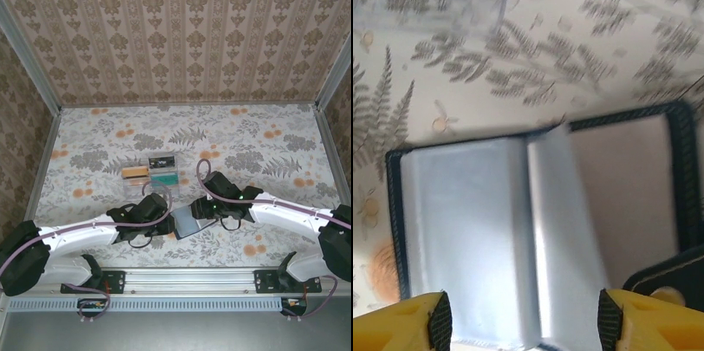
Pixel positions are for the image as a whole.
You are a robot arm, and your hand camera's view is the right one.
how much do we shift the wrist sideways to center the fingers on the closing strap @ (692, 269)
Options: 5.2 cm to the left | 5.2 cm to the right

5.2 cm to the right

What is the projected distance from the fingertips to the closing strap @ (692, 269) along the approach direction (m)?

0.012 m

